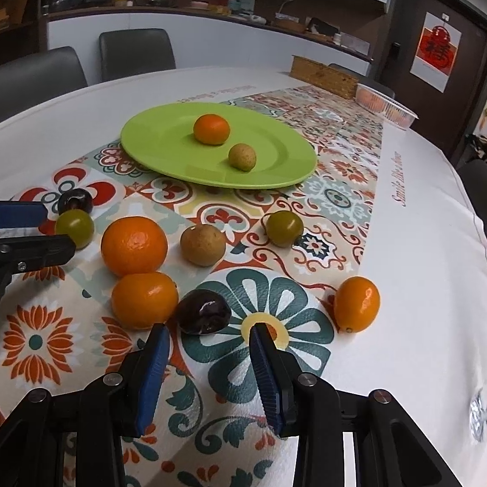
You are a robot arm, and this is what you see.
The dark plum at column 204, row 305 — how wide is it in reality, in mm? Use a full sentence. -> The physical width of the dark plum at column 204, row 305 comes out to 27 millimetres.
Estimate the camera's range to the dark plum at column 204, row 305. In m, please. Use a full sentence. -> From where the picture was taken, the dark plum at column 204, row 305 is about 0.128 metres away.
